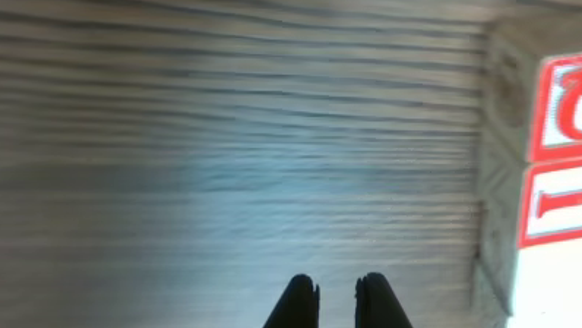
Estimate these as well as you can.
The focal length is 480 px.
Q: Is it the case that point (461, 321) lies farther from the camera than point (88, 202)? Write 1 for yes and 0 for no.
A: 1
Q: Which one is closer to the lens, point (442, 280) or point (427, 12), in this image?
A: point (427, 12)
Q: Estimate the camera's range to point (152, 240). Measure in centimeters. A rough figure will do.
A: 17
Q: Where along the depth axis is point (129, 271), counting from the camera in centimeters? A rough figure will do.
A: 17
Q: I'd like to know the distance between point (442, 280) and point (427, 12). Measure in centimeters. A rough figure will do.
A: 11
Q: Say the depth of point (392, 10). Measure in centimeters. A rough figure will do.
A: 13
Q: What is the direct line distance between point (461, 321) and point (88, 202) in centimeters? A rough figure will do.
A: 15
